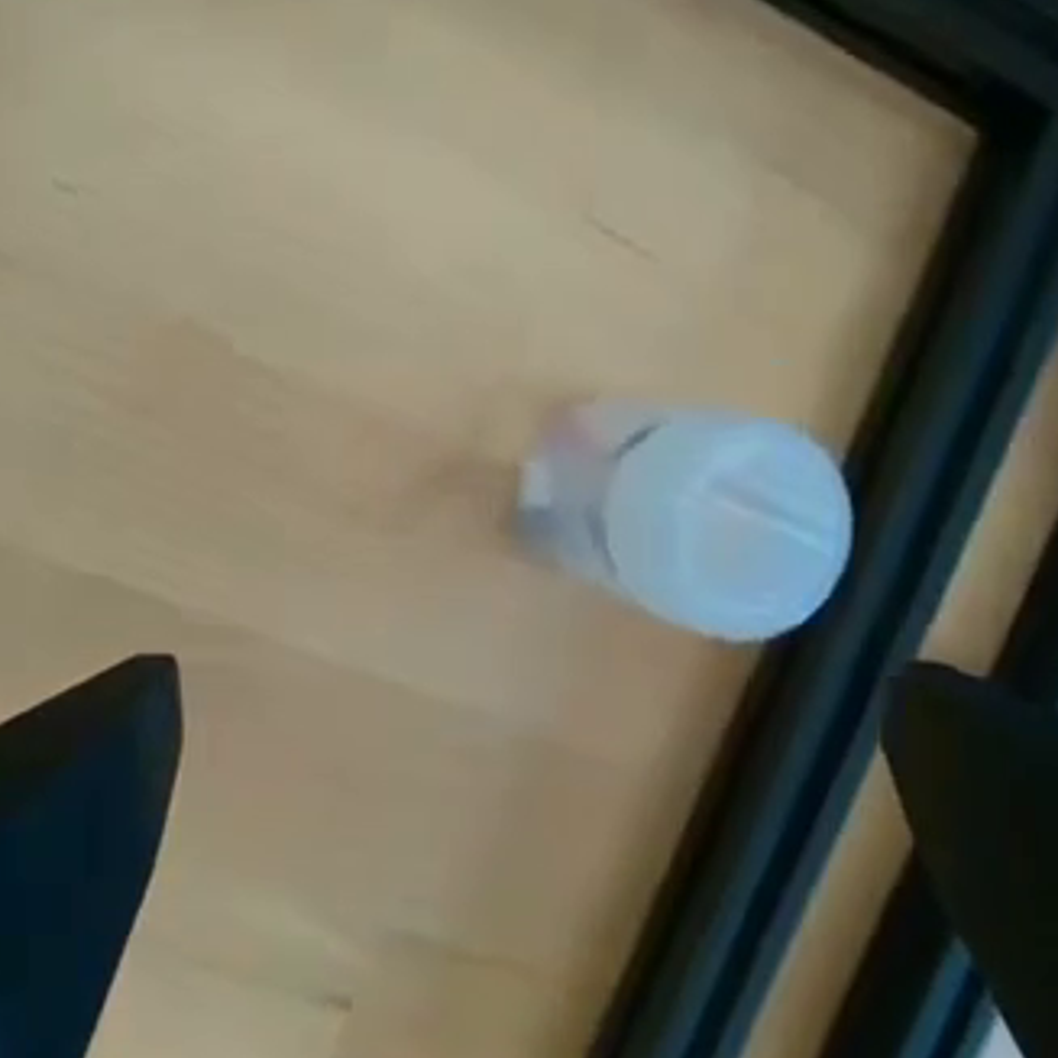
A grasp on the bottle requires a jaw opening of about 31 mm.
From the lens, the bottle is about 148 mm away.
